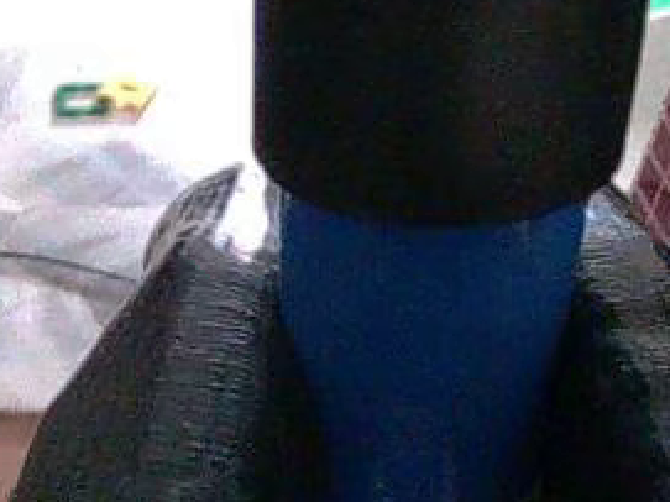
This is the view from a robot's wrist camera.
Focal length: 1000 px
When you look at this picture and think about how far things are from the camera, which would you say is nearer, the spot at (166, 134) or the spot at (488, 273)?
The spot at (488, 273), I think.
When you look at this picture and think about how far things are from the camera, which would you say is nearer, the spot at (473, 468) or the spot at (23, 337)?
The spot at (473, 468), I think.
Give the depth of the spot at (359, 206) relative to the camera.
It's about 2.4 in away.
